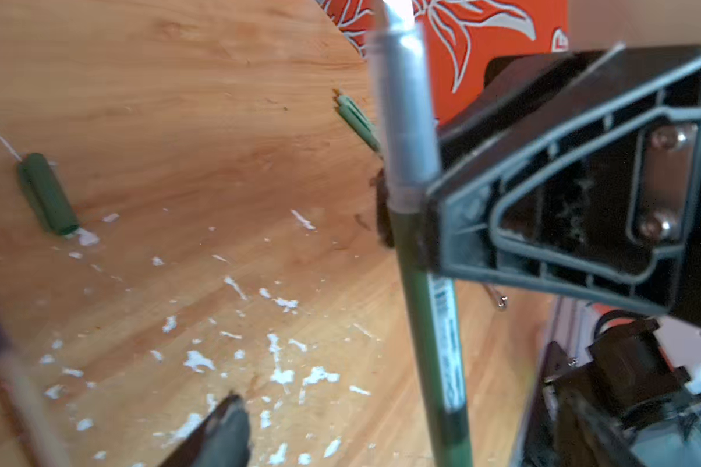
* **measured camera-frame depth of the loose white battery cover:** Not found.
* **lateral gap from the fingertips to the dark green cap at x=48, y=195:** Left: 8.7 inches.
